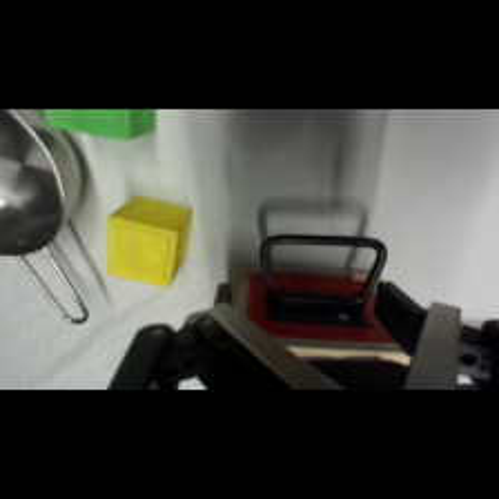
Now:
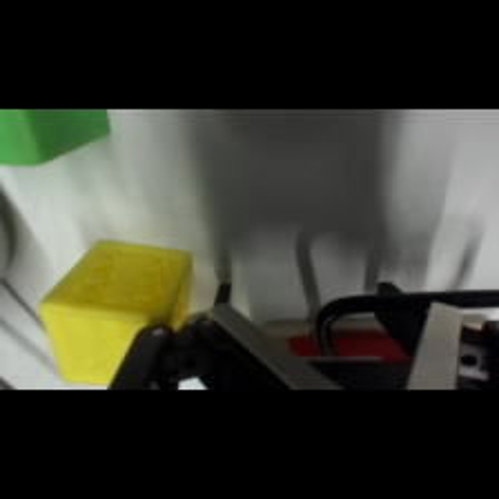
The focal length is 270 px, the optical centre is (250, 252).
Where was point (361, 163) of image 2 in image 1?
[295, 161]
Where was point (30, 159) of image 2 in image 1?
[126, 137]
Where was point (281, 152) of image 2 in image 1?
[250, 150]
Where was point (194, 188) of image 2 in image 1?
[198, 167]
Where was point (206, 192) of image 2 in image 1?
[205, 170]
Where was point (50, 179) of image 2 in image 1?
[114, 153]
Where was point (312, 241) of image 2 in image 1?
[267, 207]
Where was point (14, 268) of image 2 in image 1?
[76, 209]
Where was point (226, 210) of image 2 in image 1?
[216, 182]
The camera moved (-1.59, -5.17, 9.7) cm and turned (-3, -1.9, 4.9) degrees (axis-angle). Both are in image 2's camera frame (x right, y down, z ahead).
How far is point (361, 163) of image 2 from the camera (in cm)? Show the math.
Same point in image 1: (295, 161)
Lens distortion: small
Corrected for the turn = (295, 161) rotated by (3, 1.9, -4.9) degrees = (296, 140)
Shift in x = 296 - 361 = -65 px
Pixels from centre = 296 - 250 = 46 px
Depth = (focal length · move right - pixels from centre · move ahead) / shift = (270 · (-1.59) - 46 · 9.7) / (-65) = (-429.3 - 446.2) / (-65) = -875.5 / (-65) = 13.5 cm
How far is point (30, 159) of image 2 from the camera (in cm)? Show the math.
Same point in image 1: (126, 137)
Lens distortion: small
Corrected for the turn = (126, 137) rotated by (3, 1.9, -4.9) degrees = (124, 133)
Shift in x = 124 - 30 = 94 px
Pixels from centre = 124 - 250 = -126 px
Depth = (focal length · move right - pixels from centre · move ahead) / shift = (270 · (-1.59) - (-126) · 9.7) / 94 = (-429.3 - (-1222.2)) / 94 = 792.9 / 94 = 8.4 cm
